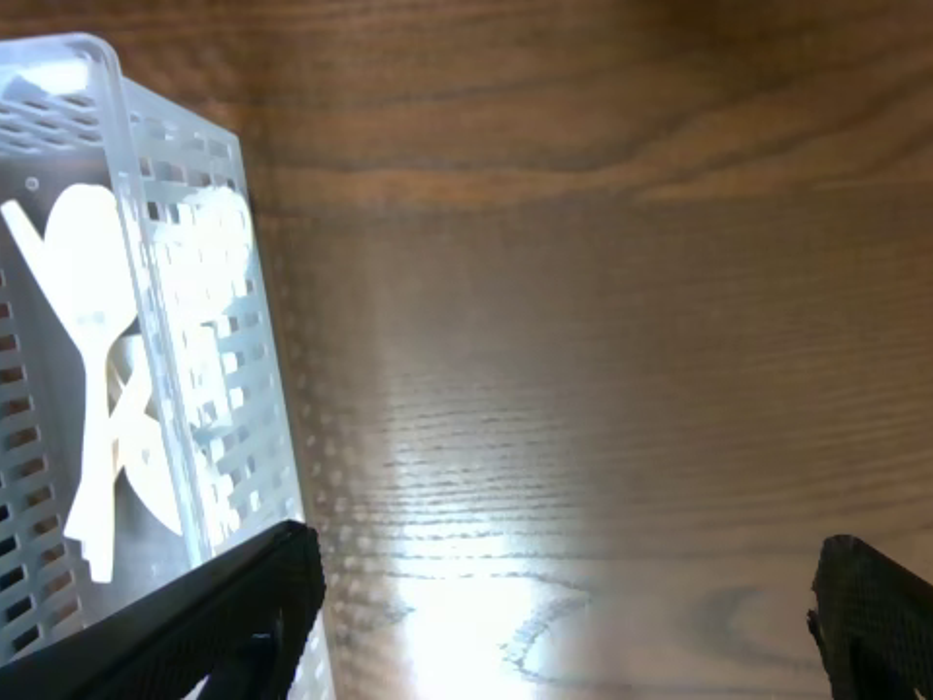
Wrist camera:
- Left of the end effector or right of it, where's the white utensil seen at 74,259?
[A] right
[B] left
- B
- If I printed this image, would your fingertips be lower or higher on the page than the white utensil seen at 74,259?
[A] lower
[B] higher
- A
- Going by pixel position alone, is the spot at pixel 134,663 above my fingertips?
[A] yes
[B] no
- B
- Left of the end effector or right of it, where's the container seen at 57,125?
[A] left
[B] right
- A
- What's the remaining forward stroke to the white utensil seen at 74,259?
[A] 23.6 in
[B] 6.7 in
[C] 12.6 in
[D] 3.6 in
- B
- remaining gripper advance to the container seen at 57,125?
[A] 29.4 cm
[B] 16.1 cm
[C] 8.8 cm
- B
